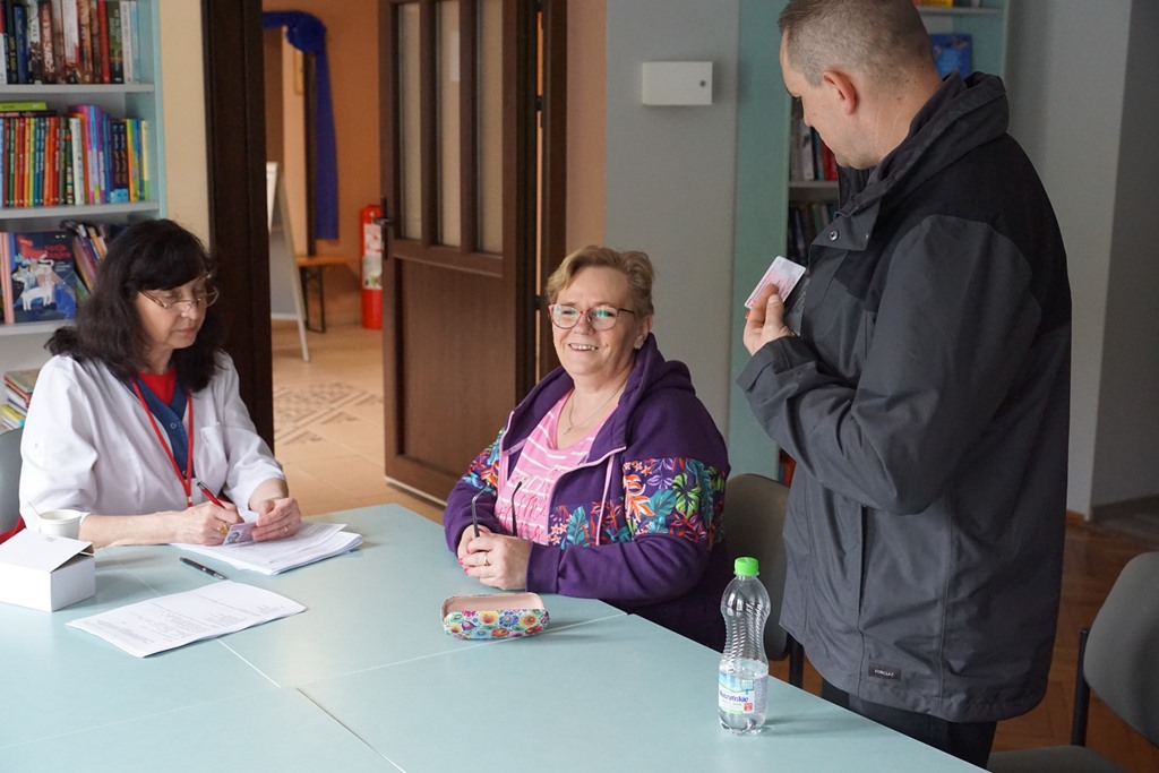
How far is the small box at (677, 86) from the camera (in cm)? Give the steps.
Endpoints: (640, 84), (713, 84)
Physical size ~ 25.5 cm
Size in the image = 713 - 640 = 73 px
Focal length ~ 1450 px
Depth = focal length * physical size / size in the image = 1450 * 25.5 / 73 = 506.5 cm
